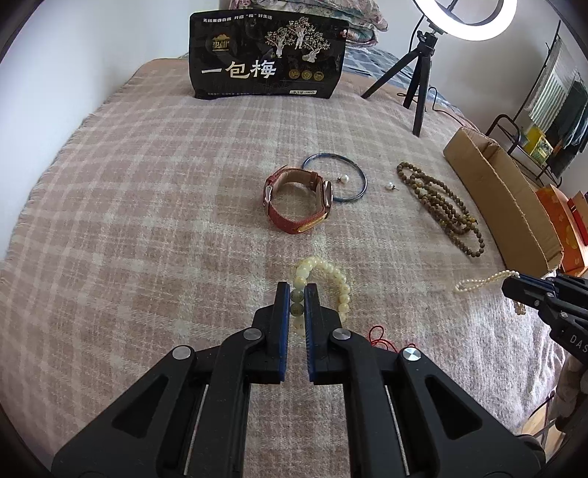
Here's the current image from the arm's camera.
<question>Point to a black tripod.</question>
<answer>(420, 80)</answer>
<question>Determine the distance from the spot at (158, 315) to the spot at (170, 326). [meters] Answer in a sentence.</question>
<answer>The direct distance between the spot at (158, 315) and the spot at (170, 326) works out to 0.012 m.</answer>
